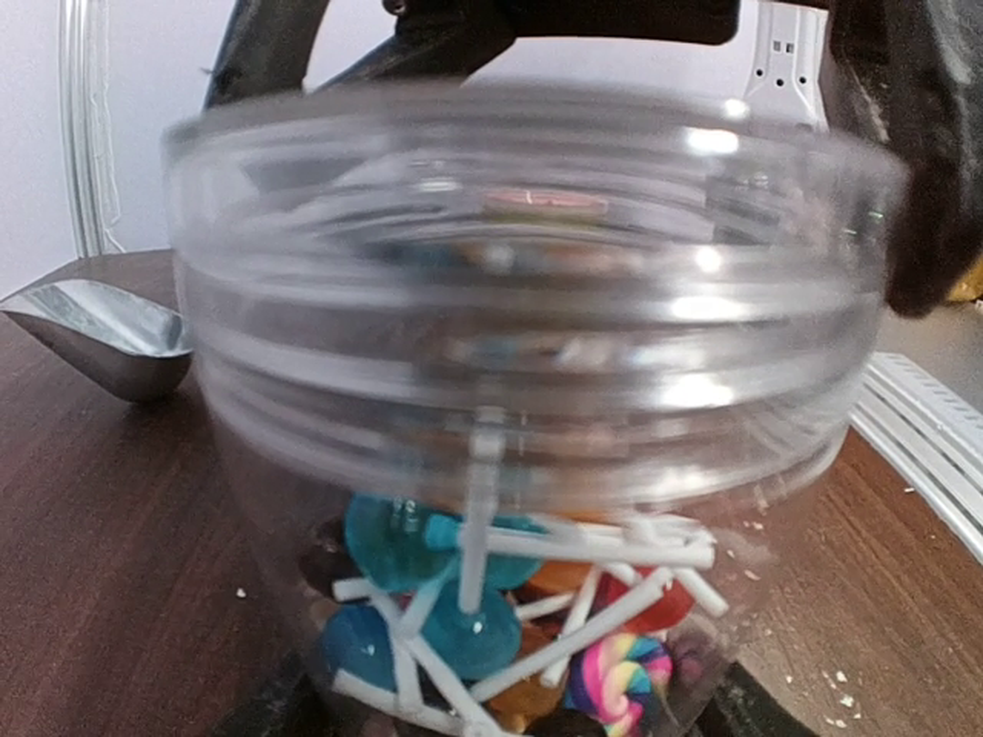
[request] the multicoloured swirl less than 2 centimeters from the end effector fingertips
[reply] no
[request] Along the approach vector, what's the offset from the TCP to the metal scoop (centimetres)? Round it.
[reply] 10 centimeters from the fingertips.
[request] To center the metal scoop on the gripper's axis, what sideways and vertical motion is required (centimetres)? Round it.
[reply] Approximately 19 centimeters to the left and 3 centimeters up.
